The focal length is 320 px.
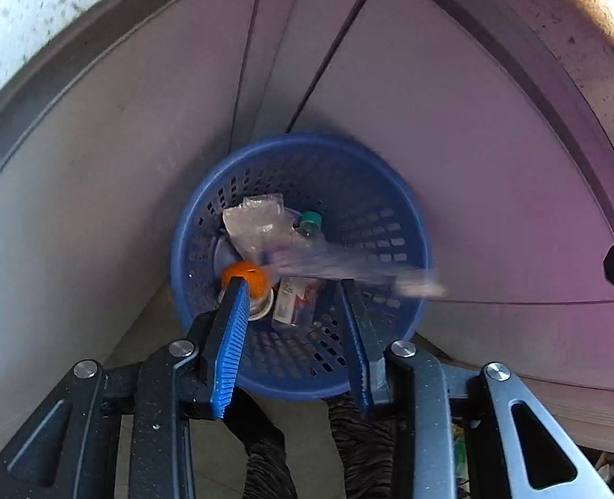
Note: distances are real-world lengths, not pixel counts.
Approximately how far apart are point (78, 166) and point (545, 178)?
29.6 centimetres

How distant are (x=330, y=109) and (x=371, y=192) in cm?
10.5

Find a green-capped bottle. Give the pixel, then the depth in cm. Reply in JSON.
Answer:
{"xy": [310, 221], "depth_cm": 48.3}

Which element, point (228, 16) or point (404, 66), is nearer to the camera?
point (228, 16)

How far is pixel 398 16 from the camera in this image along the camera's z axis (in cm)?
15.9

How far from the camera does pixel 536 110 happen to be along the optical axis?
6.03 inches

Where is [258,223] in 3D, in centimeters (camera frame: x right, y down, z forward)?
(-6.4, -3.4, 42.7)

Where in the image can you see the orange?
(247,272)

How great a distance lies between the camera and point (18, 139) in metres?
0.07

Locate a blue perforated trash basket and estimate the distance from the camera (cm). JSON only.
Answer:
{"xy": [400, 210], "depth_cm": 33.1}

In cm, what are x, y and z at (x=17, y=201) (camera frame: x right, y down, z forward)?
(-11.7, -1.5, 9.1)

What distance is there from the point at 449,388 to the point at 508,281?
33.6cm

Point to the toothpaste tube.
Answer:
[341, 268]

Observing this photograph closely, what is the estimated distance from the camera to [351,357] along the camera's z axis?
0.290 feet

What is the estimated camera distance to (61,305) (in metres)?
0.20

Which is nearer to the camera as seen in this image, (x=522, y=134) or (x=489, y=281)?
(x=522, y=134)

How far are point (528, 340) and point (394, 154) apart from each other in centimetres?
39.0

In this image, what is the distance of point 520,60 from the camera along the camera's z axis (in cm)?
13.2

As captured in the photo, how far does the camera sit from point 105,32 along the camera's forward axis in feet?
0.27

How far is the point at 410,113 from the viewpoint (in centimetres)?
23.3
